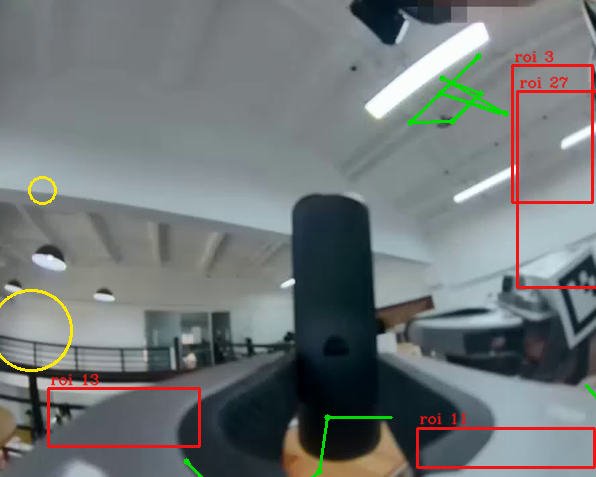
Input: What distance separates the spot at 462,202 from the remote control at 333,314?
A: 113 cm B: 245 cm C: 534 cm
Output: C: 534 cm
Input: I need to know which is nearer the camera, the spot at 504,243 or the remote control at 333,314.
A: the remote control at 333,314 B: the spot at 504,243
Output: A: the remote control at 333,314
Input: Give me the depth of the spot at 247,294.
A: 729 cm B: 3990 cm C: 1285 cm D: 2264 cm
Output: A: 729 cm
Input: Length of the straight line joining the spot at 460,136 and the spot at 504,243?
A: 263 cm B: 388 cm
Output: A: 263 cm
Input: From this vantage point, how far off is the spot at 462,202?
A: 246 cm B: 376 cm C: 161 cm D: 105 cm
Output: B: 376 cm
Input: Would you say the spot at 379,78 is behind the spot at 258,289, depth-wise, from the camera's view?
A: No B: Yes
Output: A: No
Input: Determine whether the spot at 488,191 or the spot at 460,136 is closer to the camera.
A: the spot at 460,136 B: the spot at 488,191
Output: A: the spot at 460,136
